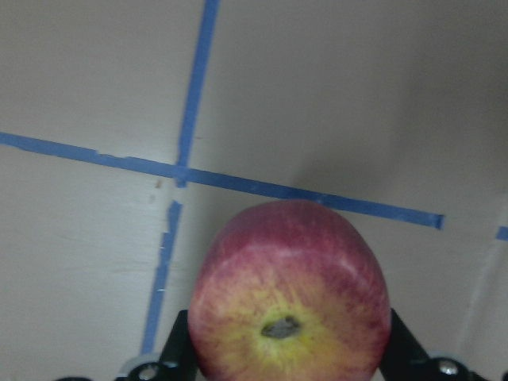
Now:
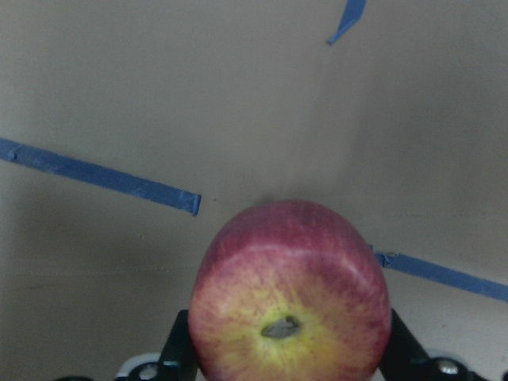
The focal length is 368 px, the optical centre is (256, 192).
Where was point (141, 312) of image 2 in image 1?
[405, 297]
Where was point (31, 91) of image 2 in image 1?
[329, 157]
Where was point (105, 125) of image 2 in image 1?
[377, 173]
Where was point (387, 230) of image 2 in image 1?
out of view
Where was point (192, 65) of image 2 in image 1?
[435, 125]
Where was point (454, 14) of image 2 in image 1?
out of view
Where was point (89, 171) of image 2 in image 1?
[368, 205]
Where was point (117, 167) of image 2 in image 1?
[386, 200]
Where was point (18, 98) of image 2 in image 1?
[321, 163]
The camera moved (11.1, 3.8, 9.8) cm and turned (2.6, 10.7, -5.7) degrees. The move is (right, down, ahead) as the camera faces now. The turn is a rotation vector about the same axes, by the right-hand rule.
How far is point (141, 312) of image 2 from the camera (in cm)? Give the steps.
In image 1: (405, 297)
Lens distortion: small
Corrected for the turn = (405, 297) rotated by (-2.6, -10.7, 5.7) degrees = (320, 320)
Shift in x = 320 - 141 = 179 px
Pixels from centre = 320 - 256 = 64 px
Depth = (focal length * move right - pixels from centre * move ahead) / shift = (368 * 11.1 - 64 * 9.8) / 179 = (4084.8 - 627.2) / 179 = 3457.6 / 179 = 19.3 cm
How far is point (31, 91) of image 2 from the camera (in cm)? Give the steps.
In image 1: (329, 157)
Lens distortion: small
Corrected for the turn = (329, 157) rotated by (-2.6, -10.7, 5.7) degrees = (262, 178)
Shift in x = 262 - 31 = 231 px
Pixels from centre = 262 - 256 = 6 px
Depth = (focal length * move right - pixels from centre * move ahead) / shift = (368 * 11.1 - 6 * 9.8) / 231 = (4084.8 - 58.8) / 231 = 4026 / 231 = 17.4 cm
